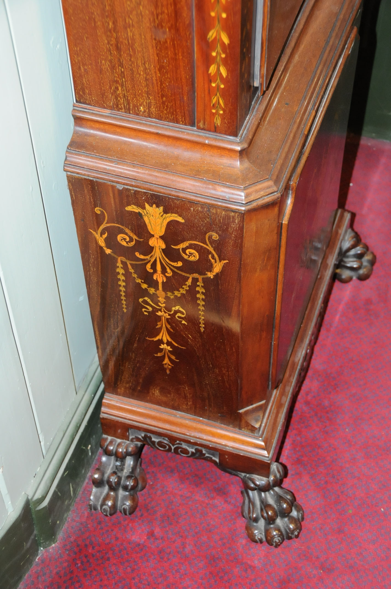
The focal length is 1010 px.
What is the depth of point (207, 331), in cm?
114.6
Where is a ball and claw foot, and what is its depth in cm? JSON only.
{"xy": [270, 508], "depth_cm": 133.0}
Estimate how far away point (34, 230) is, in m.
1.154
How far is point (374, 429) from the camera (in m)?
1.477
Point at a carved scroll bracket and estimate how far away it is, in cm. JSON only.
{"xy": [173, 446], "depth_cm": 131.5}
